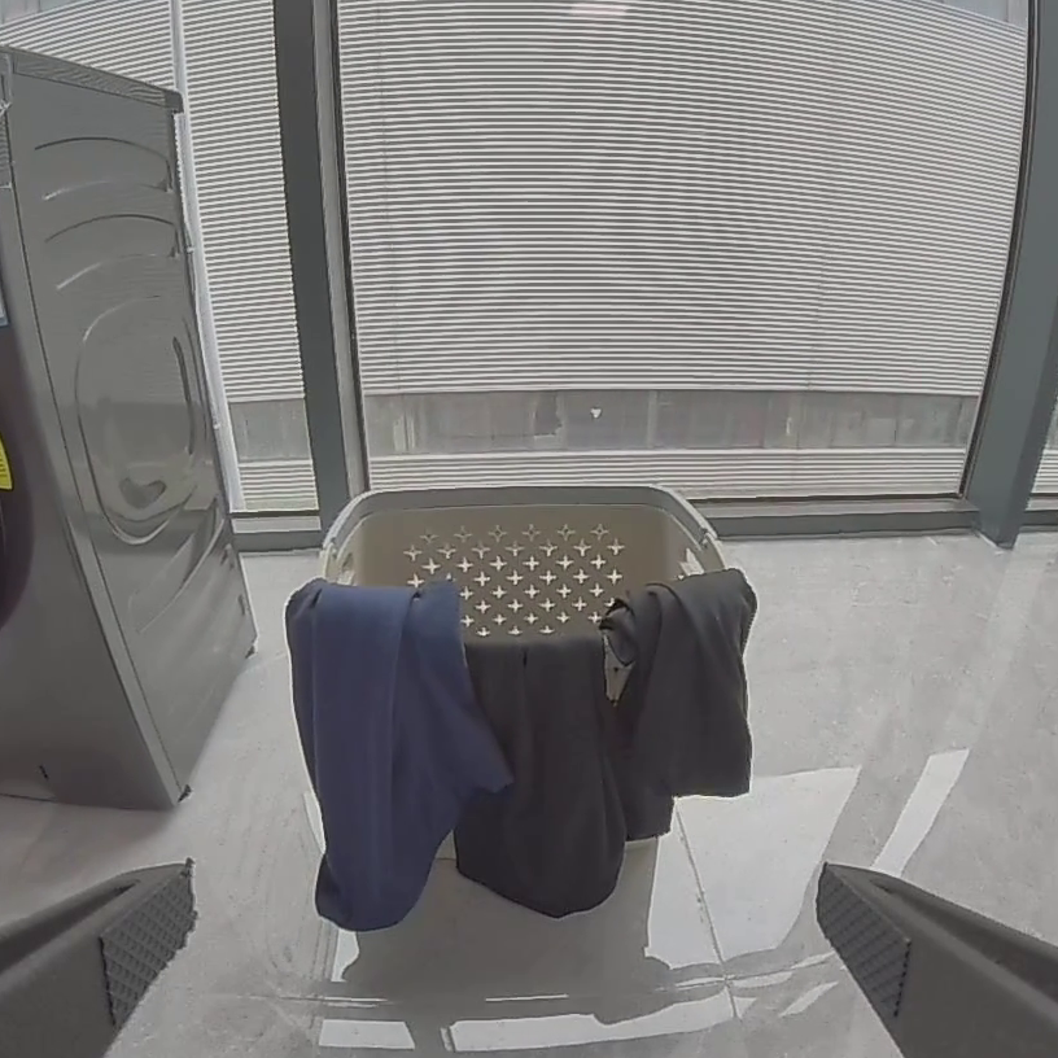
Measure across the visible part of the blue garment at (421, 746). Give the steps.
Physical size ≈ 16.5 cm
Endpoints: (305, 759), (494, 739)
Apparent size = √((494 - 305)² + (759 - 739)²) = 190 px
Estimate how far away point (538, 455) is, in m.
1.413
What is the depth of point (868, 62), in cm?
104.7
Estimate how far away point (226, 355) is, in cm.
127.2
